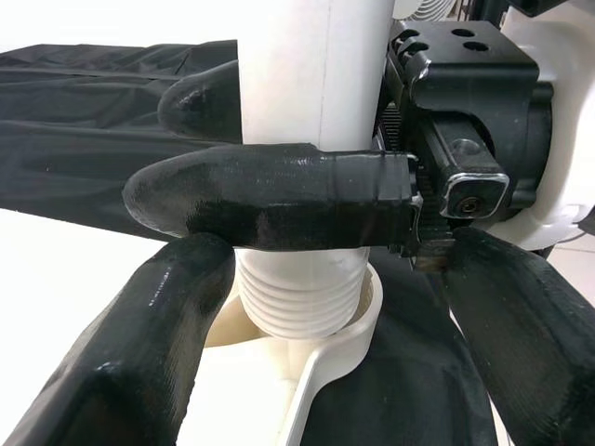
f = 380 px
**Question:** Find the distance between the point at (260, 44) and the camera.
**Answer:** 0.078 metres

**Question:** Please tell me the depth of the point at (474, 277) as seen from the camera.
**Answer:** 0.080 metres

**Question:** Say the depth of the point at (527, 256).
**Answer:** 0.073 metres

